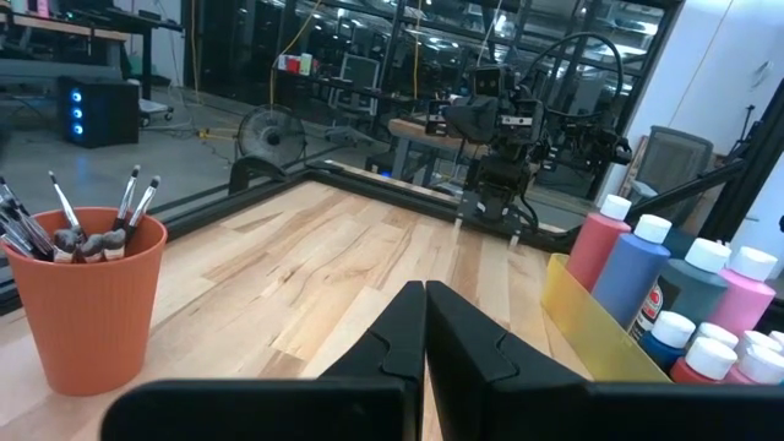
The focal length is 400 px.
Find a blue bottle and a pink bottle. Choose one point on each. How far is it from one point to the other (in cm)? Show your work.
Blue bottle: at (641, 255), depth ≈ 39.4 cm
Pink bottle: at (605, 226), depth ≈ 44.9 cm
Offset in the image plane ≈ 3.0 cm
Depth offset = 44.9 − 39.4 = 5.5 cm
Total distance = √(offset in the image plane² + depth offset²) = √(3.0² + 5.5²) = 6.3 cm
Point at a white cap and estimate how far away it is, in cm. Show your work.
Pixel: (712, 357)
Edge pixels: (699, 374), (720, 343)
Size in pixels = √((720 − 699)² + (374 − 343)²) = 37 px
Actual size ≈ 2.9 cm
Distance = focal length × actual size / size in pixels = 400 × 2.9 / 37 = 31.4 cm
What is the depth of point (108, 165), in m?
2.814
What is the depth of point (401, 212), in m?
0.749
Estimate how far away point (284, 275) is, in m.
0.454
